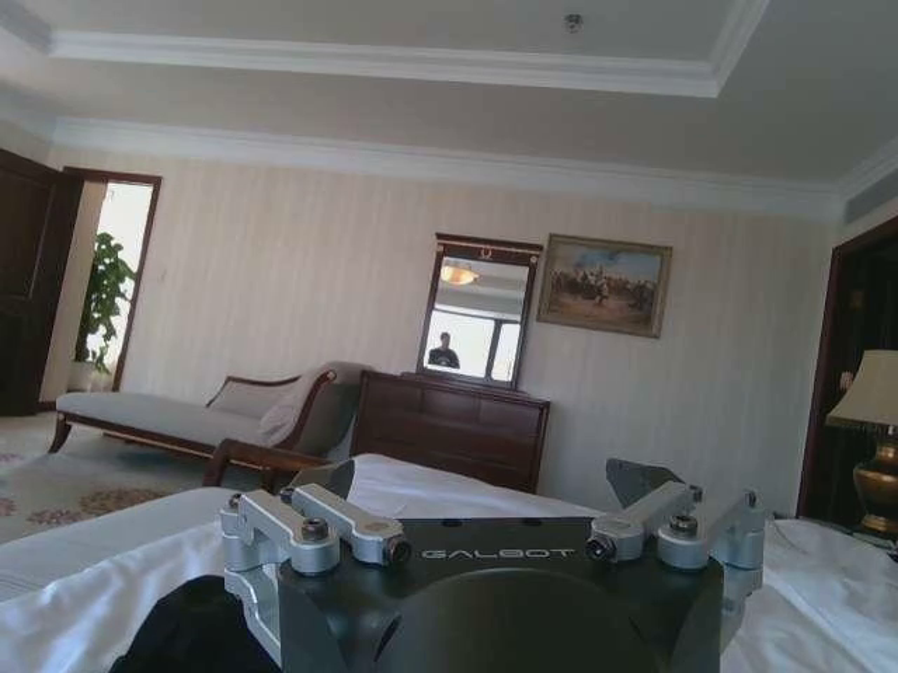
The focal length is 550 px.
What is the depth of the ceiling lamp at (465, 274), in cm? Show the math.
Physical span ≈ 25.9 cm
Edges: (441, 274), (479, 274)
Span in pixels = 479 - 441 = 38 px
Depth = focal length · physical span / span in pixels = 550 · 25.9 / 38 = 374.9 cm
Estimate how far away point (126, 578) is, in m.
0.728
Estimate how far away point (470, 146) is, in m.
3.710
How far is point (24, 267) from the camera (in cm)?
418.9
